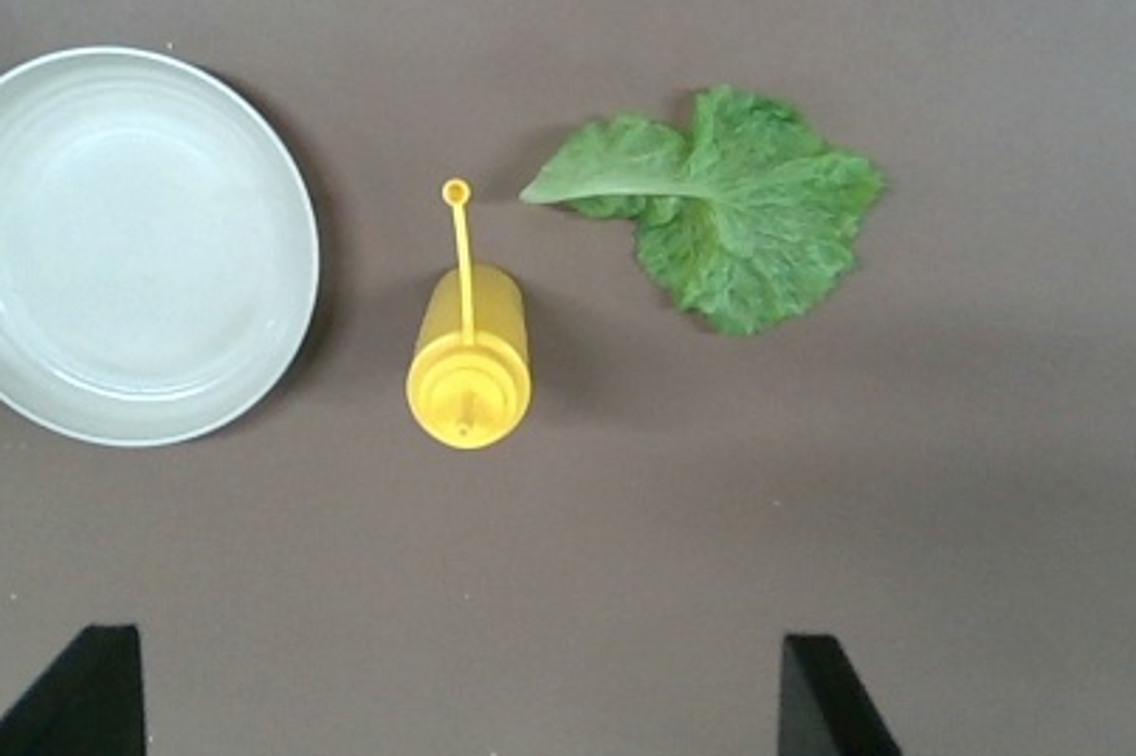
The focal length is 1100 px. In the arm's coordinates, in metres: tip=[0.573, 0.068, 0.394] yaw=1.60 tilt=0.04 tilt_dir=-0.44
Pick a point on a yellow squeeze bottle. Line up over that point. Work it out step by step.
Yellow squeeze bottle: pixel (469, 368)
Where the gripper would land: (529, 257)
Gap right in the picture ≈ -0.020 m
Gap up in the picture ≈ -0.018 m
Picture right, in the arm's axes = (cos(yaw), sin(yaw)) = (cos(1.60), sin(1.60)) = (-0.029, 1.000)
Picture up, in the arm's axes = (-sin(yaw), cos(yaw)) = (-1.000, -0.029)
Move = gap right * picture right + gap up * picture up = -0.020 * (-0.029, 1.000) + (-0.018) * (-1.000, -0.029) = (0.019, -0.019) m
New position = tip + move = (0.573, 0.068) + (0.019, -0.019) = (0.592, 0.049) m
Distance to move = sqrt(0.019^2 + (-0.019)^2) = 0.027 m
Lined up to begin with (within 0.02 m)? 0.027 >= 0.02, so no
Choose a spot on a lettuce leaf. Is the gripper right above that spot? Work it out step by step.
Lettuce leaf: pixel (745, 207)
Where the gripper would land: (529, 257)
Gap right in the picture ≈ 0.106 m
Gap up in the picture ≈ 0.027 m
Picture right, in the arm's axes = (cos(yaw), sin(yaw)) = (cos(1.60), sin(1.60)) = (-0.029, 1.000)
Picture up, in the arm's axes = (-sin(yaw), cos(yaw)) = (-1.000, -0.029)
Move = gap right * picture right + gap up * picture up = 0.106 * (-0.029, 1.000) + 0.027 * (-1.000, -0.029) = (-0.030, 0.105) m
New position = tip + move = (0.573, 0.068) + (-0.030, 0.105) = (0.543, 0.173) m
Distance to move = sqrt((-0.030)^2 + 0.105^2) = 0.109 m
Lined up (within 0.02 m)? 0.109 >= 0.02, so no
